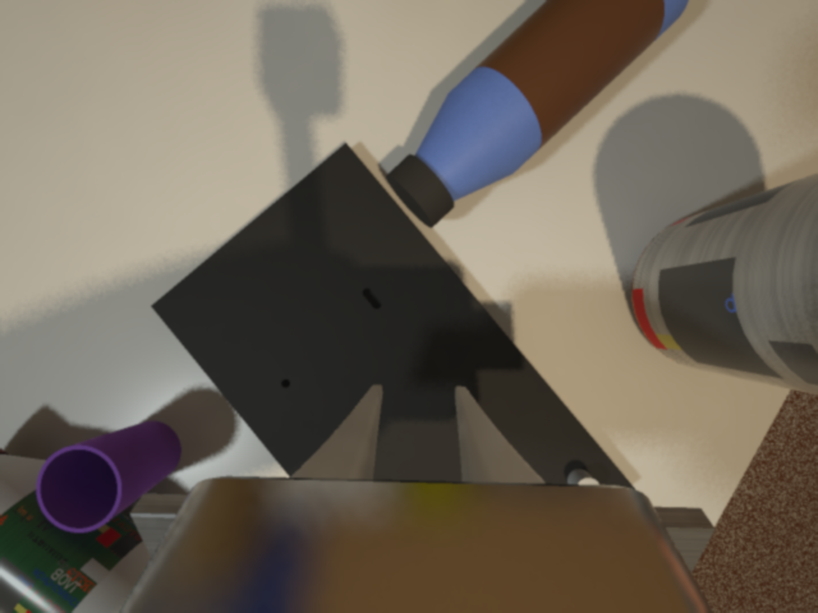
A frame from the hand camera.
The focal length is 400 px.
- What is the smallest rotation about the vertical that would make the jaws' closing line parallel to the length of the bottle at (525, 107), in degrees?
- ~44°
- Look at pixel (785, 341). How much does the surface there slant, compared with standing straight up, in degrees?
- ~0°
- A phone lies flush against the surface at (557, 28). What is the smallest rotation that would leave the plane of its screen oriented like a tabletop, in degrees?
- ~13°
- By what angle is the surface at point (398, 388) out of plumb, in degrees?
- ~90°
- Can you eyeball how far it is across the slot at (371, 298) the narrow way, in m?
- ~0.004 m
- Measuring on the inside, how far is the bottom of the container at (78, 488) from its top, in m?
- ~0.037 m
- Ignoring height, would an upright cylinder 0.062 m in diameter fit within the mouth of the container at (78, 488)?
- no
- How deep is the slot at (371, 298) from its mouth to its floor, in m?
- ~0.004 m
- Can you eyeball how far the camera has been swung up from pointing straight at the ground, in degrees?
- ~1°
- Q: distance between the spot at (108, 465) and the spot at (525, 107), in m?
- ~0.243 m
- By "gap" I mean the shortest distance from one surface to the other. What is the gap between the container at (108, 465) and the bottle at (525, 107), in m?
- ~0.157 m
